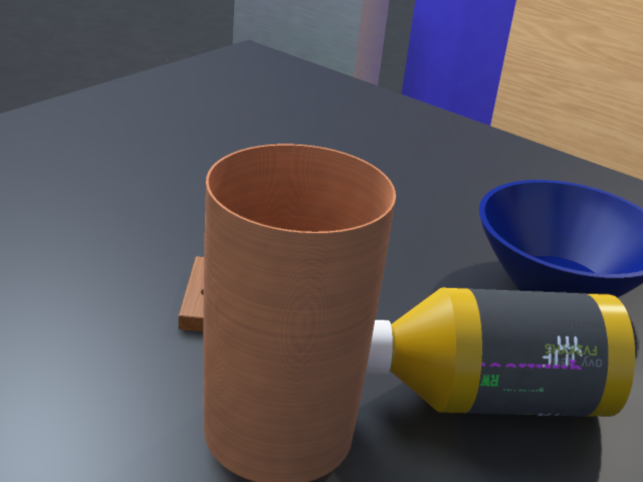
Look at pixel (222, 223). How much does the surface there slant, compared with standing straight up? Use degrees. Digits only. 0
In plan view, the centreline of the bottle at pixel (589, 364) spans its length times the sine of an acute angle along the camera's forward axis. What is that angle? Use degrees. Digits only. 4
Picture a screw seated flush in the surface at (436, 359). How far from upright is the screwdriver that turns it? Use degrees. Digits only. 70
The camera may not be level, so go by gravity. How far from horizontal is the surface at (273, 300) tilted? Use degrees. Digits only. 89
